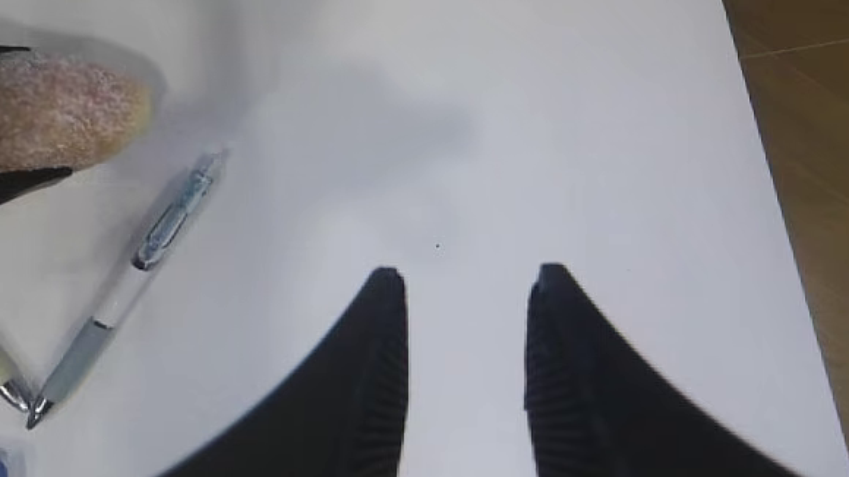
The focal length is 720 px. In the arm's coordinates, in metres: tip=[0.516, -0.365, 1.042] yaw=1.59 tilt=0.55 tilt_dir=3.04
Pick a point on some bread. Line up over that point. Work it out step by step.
Bread: at (69, 111)
Going straight down, the gripper lands at: (419, 240)
Gap right in the picture ≈ -0.155 m
Gap up in the picture ≈ 0.060 m
Picture right, in the arm's axes = (cos(yaw), sin(yaw)) = (cos(1.59), sin(1.59)) = (-0.019, 1.000)
Picture up, in the arm's axes = (-sin(yaw), cos(yaw)) = (-1.000, -0.019)
Move = gap right · picture right + gap up · picture up = -0.155 · (-0.019, 1.000) + 0.060 · (-1.000, -0.019) = (-0.057, -0.156) m
New position = tip + move = (0.516, -0.365) + (-0.057, -0.156) = (0.459, -0.521) m
Length of the move = √((-0.057)² + (-0.156)²) = 0.166 m
Lined up before the move (within 0.02 m)? 0.166 ≥ 0.02, so no
